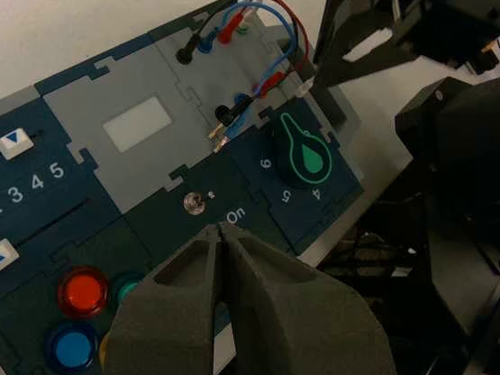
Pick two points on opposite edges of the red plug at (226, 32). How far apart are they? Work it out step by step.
Actual size ≈ 2.8 cm
Opposite edges: (221, 43), (238, 13)
Size in pixels = √((238 − 221)² + (43 − 13)²) = 34 px
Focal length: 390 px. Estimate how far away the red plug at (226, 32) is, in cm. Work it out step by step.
Depth = focal length × actual size / size in pixels = 390 × 2.8 / 34 = 32.1 cm
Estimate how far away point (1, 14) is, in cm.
35.5
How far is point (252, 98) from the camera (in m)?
0.327
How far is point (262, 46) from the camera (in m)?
0.350
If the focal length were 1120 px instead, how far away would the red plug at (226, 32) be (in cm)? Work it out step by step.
Depth = focal length × actual size / size in pixels = 1120 × 2.8 / 34 = 92.2 cm
